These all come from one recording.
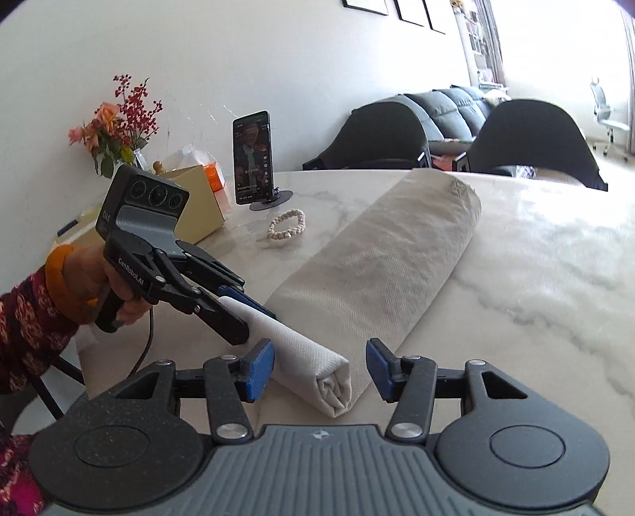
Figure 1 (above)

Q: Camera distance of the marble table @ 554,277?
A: Around 20.1 cm.
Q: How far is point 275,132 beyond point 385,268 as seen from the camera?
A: Roughly 85.7 cm.
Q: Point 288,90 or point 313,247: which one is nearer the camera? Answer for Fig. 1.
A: Point 313,247 is nearer the lens.
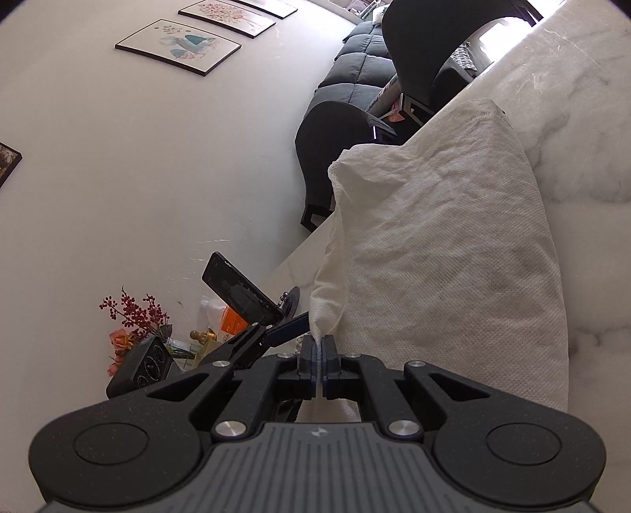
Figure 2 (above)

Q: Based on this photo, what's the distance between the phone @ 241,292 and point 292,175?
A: About 97.6 cm, straight-line.
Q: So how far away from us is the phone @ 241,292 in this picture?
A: 49.6 cm.
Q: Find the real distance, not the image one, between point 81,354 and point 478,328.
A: Just about 102.8 cm.
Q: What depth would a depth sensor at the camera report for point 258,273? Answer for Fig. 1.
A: That's 33.7 cm.
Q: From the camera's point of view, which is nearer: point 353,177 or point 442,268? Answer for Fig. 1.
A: It's point 442,268.
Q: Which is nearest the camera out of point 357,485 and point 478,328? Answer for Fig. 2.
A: Point 357,485.
